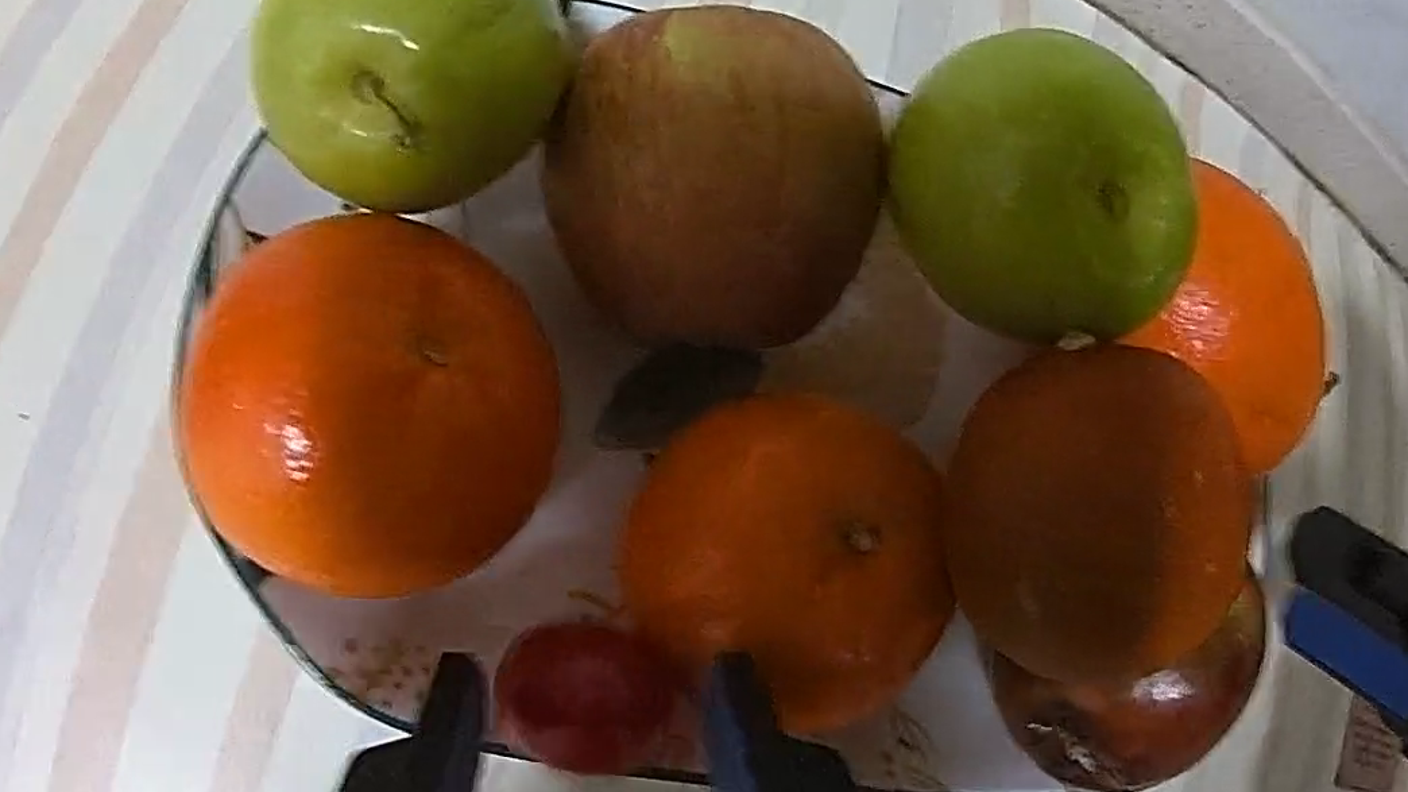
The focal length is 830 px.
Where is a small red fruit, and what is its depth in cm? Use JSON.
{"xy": [585, 696], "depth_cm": 12.5}
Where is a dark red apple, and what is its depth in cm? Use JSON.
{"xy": [1095, 738], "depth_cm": 13.6}
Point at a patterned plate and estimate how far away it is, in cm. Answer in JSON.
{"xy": [893, 355], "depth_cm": 18.8}
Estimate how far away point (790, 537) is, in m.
0.126
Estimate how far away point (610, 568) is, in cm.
17.0
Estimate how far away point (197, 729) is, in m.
0.158
